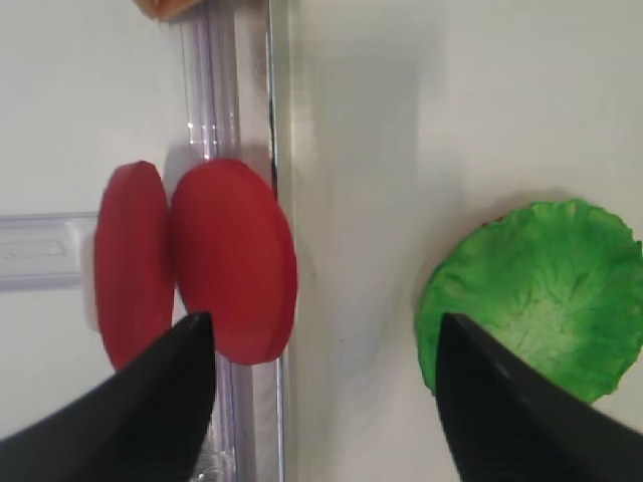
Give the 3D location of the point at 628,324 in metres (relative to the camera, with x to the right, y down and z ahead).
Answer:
(0.152, 0.053, 0.246)

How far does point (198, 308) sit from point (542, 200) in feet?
0.562

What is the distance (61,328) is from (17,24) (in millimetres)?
135

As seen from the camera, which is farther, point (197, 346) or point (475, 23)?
point (475, 23)

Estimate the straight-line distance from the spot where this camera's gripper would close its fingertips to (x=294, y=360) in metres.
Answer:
0.134

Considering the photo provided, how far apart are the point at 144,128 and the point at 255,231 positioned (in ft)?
0.291

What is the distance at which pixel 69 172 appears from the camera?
0.219 m

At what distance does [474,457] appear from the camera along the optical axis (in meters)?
0.095

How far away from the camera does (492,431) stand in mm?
86

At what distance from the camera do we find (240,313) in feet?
0.572

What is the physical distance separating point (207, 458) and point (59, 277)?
0.379 feet

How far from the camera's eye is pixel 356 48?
0.221 metres

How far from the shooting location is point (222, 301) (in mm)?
181

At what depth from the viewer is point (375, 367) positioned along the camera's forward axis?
0.256 metres

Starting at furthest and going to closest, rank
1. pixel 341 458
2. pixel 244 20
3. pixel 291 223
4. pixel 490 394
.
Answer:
1. pixel 341 458
2. pixel 291 223
3. pixel 244 20
4. pixel 490 394

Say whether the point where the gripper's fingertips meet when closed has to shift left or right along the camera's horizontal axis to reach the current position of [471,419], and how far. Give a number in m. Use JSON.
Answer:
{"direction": "right", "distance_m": 0.028}

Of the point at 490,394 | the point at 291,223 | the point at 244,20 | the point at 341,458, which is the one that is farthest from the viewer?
the point at 341,458

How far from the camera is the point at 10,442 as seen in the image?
67 mm

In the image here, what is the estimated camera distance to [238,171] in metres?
0.175

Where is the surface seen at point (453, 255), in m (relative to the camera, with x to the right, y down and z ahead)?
(0.059, 0.017, 0.223)

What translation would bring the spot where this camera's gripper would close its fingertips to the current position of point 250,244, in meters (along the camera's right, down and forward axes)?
(-0.026, -0.019, 0.047)

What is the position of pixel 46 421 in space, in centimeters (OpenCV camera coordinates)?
(-4.1, 3.0, 7.3)

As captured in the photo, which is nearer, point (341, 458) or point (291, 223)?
point (291, 223)

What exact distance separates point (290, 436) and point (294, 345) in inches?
1.94

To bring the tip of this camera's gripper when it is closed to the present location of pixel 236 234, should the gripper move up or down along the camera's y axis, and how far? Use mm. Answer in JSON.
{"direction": "up", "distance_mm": 22}

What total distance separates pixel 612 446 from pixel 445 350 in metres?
0.046

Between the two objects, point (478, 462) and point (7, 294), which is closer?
point (478, 462)
